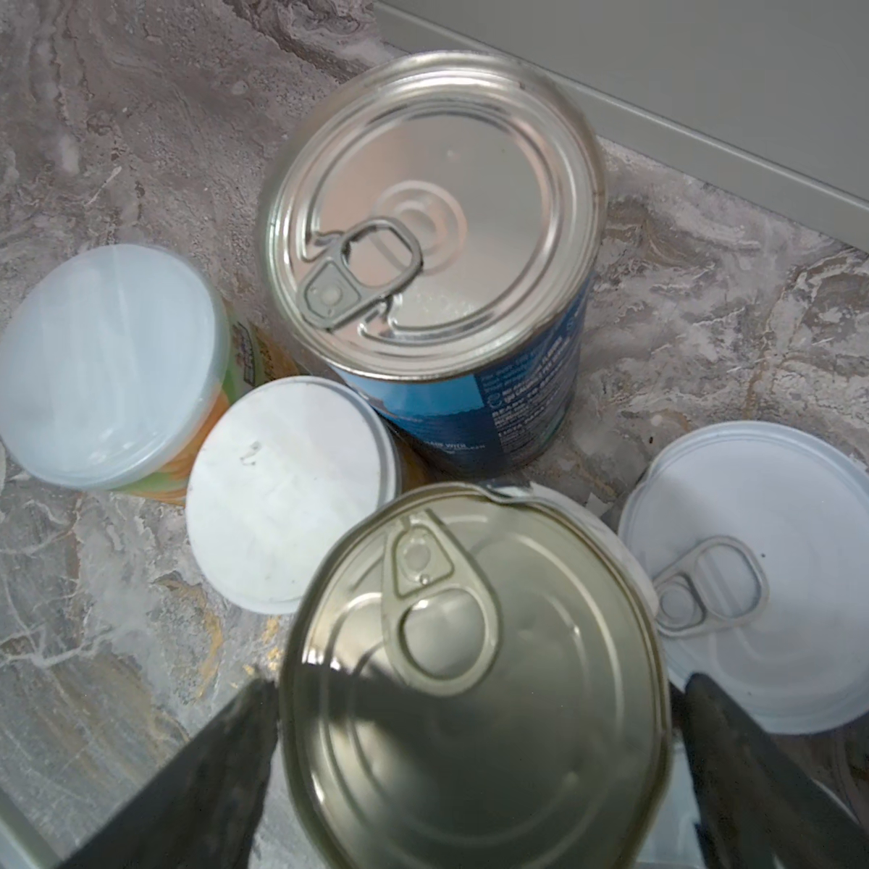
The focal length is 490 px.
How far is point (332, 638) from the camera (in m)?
0.09
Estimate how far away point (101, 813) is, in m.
0.20
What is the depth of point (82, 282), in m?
0.15
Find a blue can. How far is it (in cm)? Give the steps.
Position in the image: (431, 211)
Edges: (259, 227), (589, 284)
Apparent size = sqrt((589 - 259)**2 + (284 - 227)**2) = 335 px
Real size ~ 8.4 cm
Depth = focal length * real size / apparent size = 490 * 8.4 / 335 = 12.3 cm
